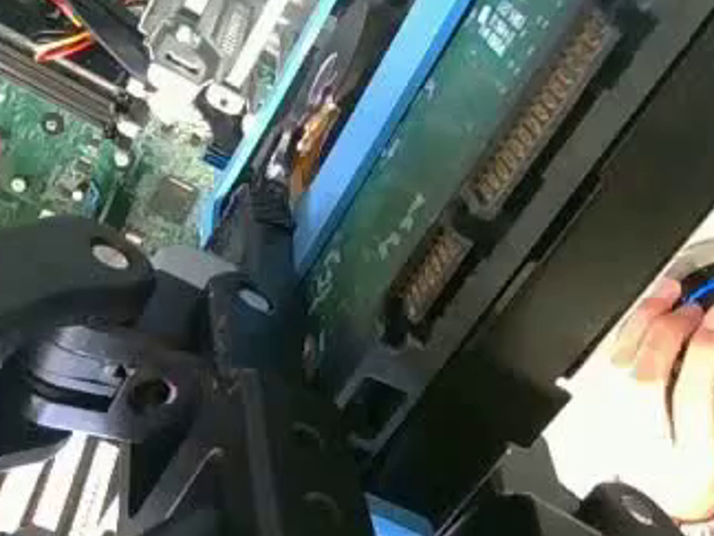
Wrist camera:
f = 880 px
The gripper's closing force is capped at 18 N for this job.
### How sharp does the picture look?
It is rather soft and blurry, with little fine detail showing.

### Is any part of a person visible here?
Yes, someone's fingers can be seen at the right edge.

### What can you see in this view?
Green circuit boards, connector slots, blue strips, black gripper parts, wires, a hand

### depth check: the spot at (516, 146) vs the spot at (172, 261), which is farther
spot at (172, 261)

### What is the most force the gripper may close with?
The gripper may close with at most 18 N.

